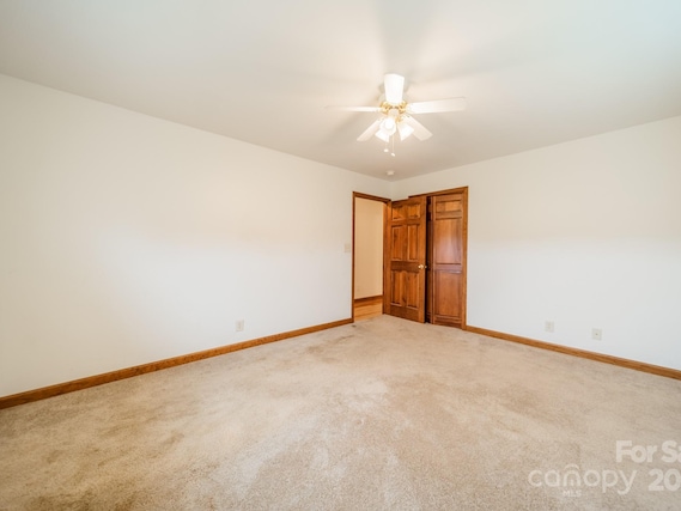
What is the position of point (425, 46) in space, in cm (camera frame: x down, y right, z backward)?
(-132, 54, -169)

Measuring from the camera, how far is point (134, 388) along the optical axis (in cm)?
253

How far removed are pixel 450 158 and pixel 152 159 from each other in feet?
12.0

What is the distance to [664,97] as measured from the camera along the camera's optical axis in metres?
2.14

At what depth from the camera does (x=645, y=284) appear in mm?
2642

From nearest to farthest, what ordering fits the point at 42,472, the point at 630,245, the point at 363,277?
the point at 42,472 → the point at 630,245 → the point at 363,277

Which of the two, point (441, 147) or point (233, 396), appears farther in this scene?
point (441, 147)

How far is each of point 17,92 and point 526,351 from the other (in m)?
5.50

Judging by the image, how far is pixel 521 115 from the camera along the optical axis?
8.29 feet

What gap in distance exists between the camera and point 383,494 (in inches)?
53.6

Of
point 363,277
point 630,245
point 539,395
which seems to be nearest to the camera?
point 539,395

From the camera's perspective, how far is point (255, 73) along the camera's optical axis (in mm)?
2092

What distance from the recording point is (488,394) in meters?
2.26

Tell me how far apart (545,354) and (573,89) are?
279 cm

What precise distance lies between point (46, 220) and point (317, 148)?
2690 mm

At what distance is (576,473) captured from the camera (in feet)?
4.72

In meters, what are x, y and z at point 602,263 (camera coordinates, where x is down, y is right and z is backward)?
(0.10, 2.98, -2.90)

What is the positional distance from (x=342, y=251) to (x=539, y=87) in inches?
125

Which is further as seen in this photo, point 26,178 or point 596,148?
point 596,148

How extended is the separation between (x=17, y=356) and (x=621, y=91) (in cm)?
530

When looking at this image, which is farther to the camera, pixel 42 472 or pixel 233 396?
pixel 233 396

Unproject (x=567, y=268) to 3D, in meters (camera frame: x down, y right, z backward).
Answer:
(0.16, 2.79, -3.16)

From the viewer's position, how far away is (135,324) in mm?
2781
